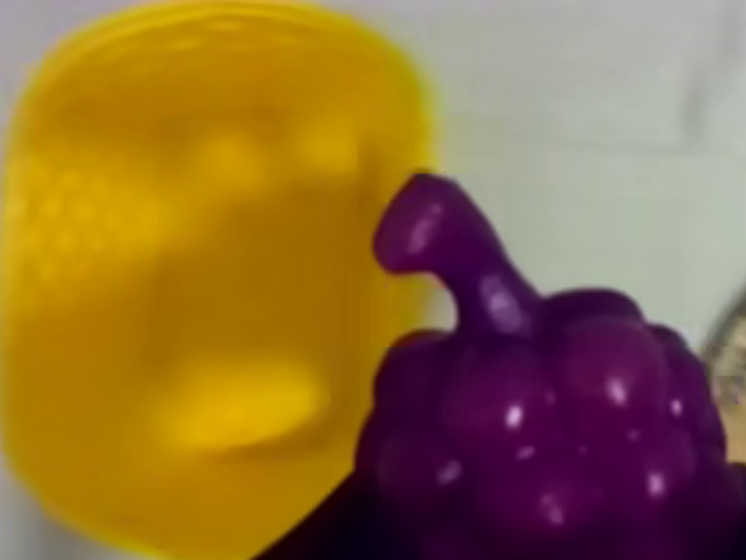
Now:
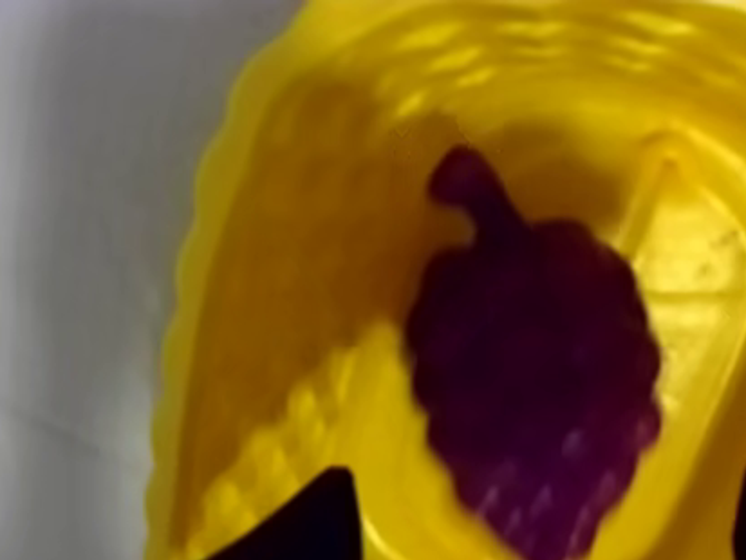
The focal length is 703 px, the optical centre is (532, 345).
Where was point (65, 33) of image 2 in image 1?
out of view
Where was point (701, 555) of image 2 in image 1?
[370, 380]
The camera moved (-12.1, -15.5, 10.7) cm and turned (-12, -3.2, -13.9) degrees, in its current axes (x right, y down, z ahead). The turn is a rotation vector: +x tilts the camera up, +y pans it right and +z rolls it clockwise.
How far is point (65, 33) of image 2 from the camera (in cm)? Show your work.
Same point in image 1: out of view, so can't triangulate
Depth by eye ≈ 20.0 cm
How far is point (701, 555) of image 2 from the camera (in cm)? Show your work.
Same point in image 1: (370, 380)
Lens distortion: too large to triangulate
Depth by eye ≈ 25.1 cm
